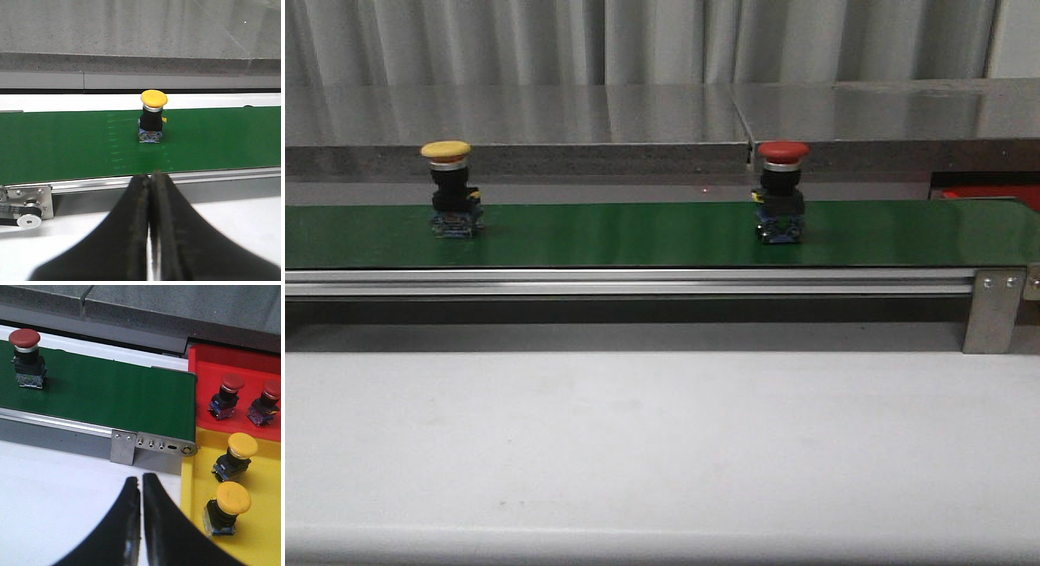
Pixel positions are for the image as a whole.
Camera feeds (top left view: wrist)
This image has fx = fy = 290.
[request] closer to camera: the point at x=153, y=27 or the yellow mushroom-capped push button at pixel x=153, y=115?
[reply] the yellow mushroom-capped push button at pixel x=153, y=115
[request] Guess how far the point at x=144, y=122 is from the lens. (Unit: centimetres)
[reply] 41.3 cm
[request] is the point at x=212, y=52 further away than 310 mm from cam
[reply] yes
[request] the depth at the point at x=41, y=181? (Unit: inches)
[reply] 14.3 in
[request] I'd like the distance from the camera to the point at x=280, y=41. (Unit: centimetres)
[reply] 73.7 cm
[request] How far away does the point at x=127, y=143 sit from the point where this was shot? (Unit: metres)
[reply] 0.429 m
